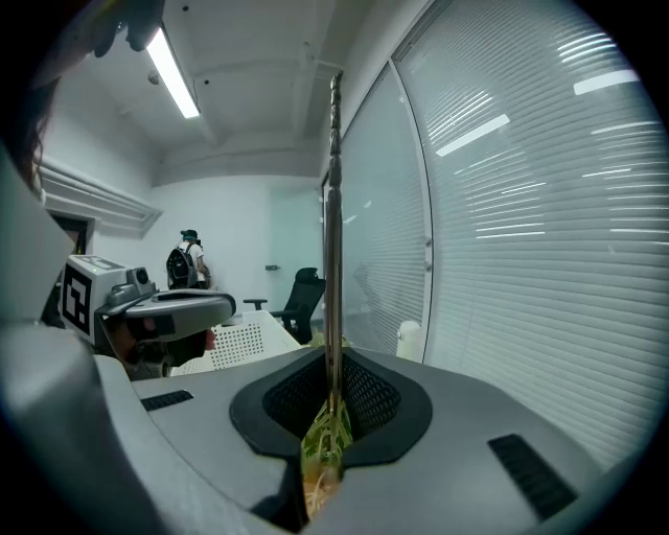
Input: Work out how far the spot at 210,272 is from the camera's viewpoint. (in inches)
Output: 78 inches
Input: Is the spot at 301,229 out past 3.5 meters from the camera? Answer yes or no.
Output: no
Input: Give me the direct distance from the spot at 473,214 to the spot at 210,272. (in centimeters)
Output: 282 centimeters
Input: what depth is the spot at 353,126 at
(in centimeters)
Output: 110 centimeters
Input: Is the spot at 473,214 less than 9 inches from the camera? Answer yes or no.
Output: no
